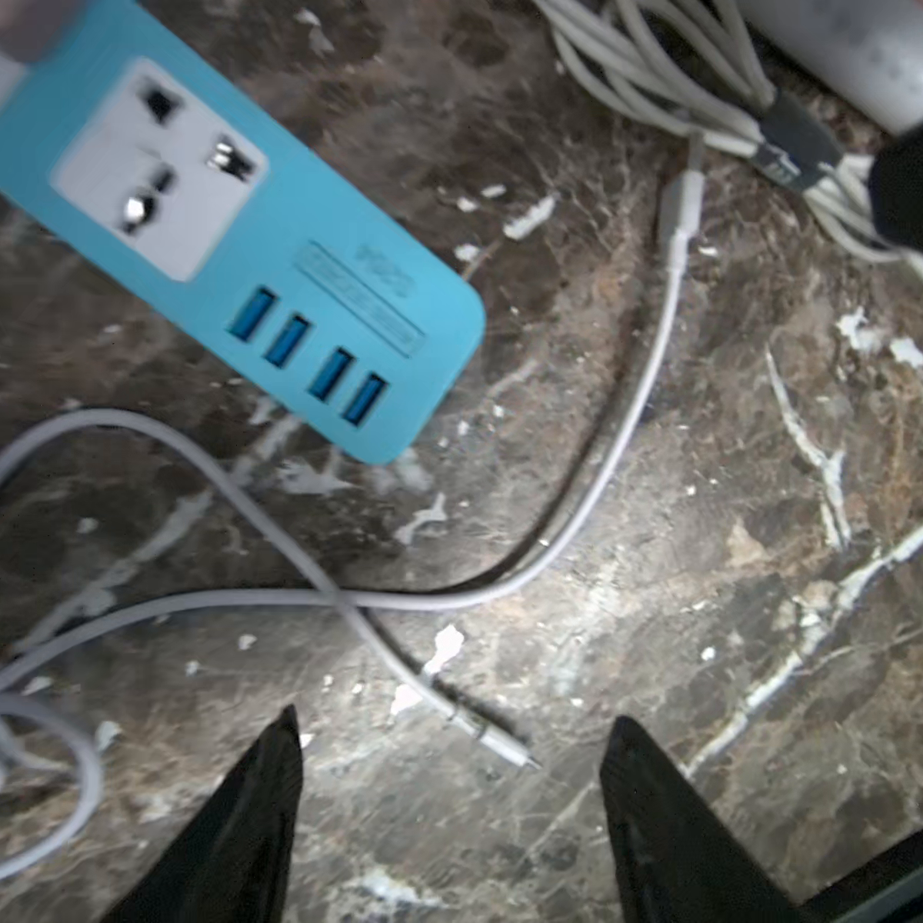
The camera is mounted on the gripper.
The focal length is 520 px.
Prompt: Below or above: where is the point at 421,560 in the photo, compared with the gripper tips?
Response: above

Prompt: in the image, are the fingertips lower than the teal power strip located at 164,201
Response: yes

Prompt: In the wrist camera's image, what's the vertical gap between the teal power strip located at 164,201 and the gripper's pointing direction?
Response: 3.2 in up

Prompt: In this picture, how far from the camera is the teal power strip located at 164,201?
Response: 4.5 in

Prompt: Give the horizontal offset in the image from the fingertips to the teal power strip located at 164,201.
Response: 2.4 in left

